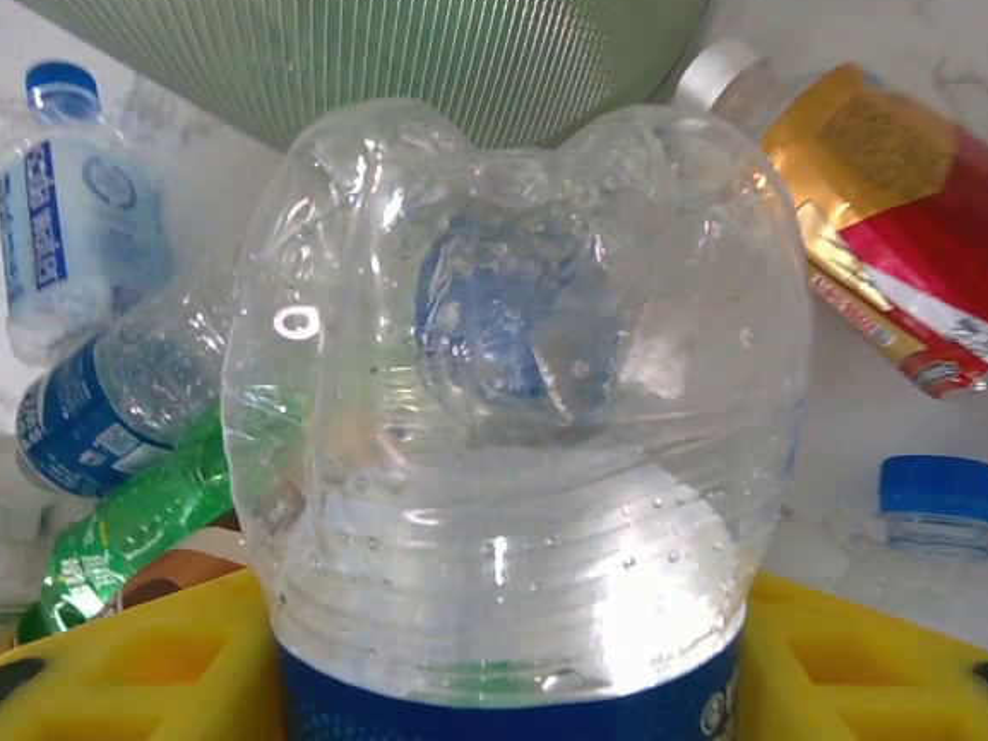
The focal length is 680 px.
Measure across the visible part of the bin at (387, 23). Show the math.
True span ~ 20.4 cm
Edges: (74, 35), (697, 35)
Apparent span = 697 - 74 = 623 px
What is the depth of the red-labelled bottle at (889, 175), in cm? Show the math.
True span ~ 5.4 cm
Edges: (810, 261), (945, 115)
Apparent span = sqrt((945 - 810)**2 + (261 - 115)**2) = 199 px
Distance = focal length * true span / apparent span = 680 * 5.4 / 199 = 18.5 cm
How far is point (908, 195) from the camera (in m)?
0.18
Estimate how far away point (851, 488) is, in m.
0.22
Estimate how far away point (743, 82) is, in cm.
21.8
